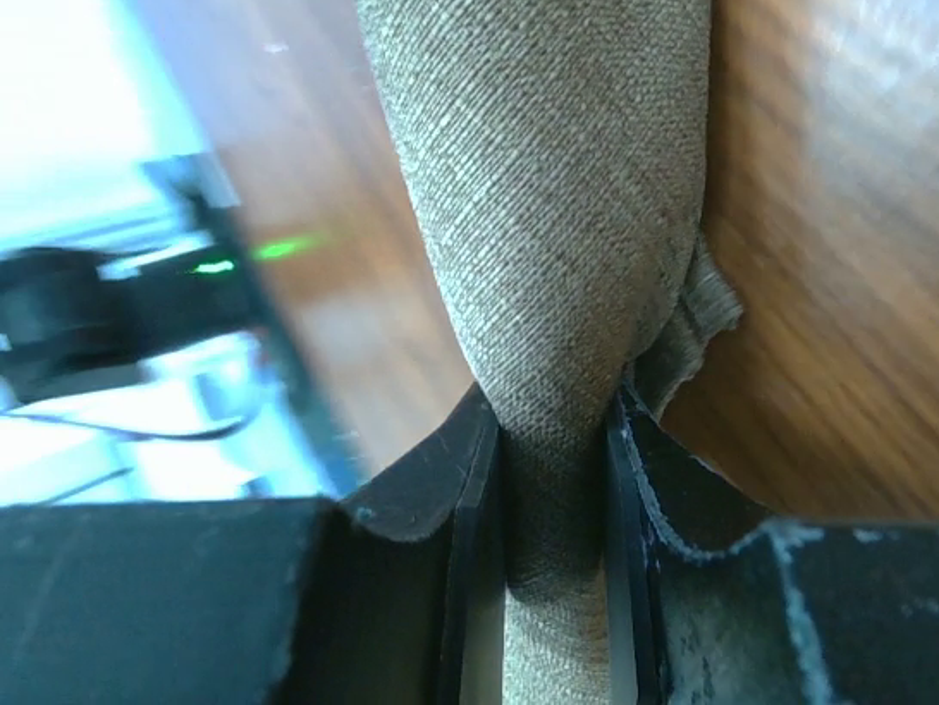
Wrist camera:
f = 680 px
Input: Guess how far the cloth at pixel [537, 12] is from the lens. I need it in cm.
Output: 9.7
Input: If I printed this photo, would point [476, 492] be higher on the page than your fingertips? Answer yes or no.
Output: No.
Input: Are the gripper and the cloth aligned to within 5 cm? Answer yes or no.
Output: No.
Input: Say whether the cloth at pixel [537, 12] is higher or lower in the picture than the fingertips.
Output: Higher.
